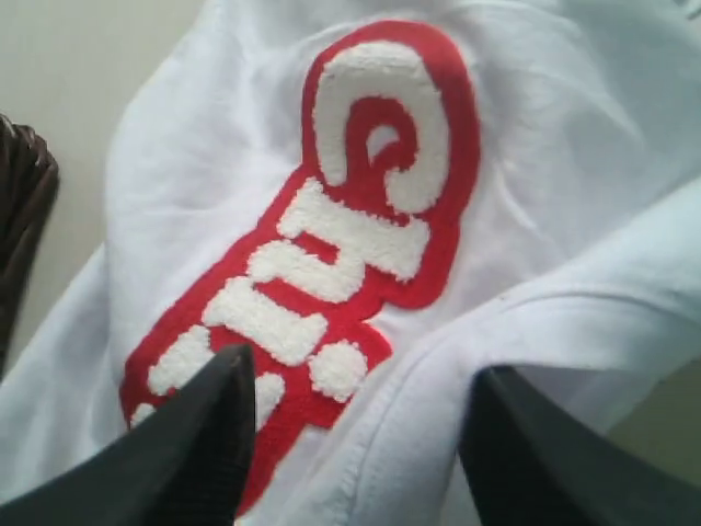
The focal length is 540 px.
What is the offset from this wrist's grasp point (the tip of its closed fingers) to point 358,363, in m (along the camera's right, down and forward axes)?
(0.002, 0.010, 0.063)

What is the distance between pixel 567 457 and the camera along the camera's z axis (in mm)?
73

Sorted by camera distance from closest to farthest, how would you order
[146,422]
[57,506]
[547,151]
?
[57,506]
[146,422]
[547,151]

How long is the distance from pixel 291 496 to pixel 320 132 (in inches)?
5.19

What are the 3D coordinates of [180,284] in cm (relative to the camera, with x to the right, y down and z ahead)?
(-6.3, 1.7, 20.2)

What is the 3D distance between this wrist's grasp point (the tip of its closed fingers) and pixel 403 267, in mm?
79

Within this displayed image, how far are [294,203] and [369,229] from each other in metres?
0.036

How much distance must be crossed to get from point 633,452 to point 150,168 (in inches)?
8.11

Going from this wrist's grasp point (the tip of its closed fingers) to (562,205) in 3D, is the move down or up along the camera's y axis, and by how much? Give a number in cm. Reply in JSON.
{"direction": "up", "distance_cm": 4.3}

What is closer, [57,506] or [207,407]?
[57,506]

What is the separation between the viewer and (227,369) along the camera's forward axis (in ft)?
0.331

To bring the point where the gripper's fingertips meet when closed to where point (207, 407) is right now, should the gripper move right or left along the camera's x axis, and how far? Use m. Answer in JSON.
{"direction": "left", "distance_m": 0.025}

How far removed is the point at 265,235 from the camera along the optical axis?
0.702 ft

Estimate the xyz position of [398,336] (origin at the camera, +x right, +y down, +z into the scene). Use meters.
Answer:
(0.017, 0.034, 0.186)

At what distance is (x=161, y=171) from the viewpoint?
8.78 inches

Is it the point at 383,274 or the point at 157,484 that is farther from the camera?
the point at 383,274

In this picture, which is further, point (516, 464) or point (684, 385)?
point (684, 385)

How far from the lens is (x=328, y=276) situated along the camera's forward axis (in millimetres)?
200

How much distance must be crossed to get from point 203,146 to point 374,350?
0.116 meters

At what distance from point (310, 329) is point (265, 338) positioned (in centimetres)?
1.6

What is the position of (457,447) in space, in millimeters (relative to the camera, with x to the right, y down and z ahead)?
(23, 44, 115)

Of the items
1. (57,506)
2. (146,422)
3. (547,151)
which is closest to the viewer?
(57,506)

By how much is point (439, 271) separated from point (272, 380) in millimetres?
68

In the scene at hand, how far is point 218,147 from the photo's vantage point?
23.4 cm

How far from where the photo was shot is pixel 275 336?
0.188 m

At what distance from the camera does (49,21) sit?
15.06 inches

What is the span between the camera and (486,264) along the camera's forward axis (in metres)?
0.180
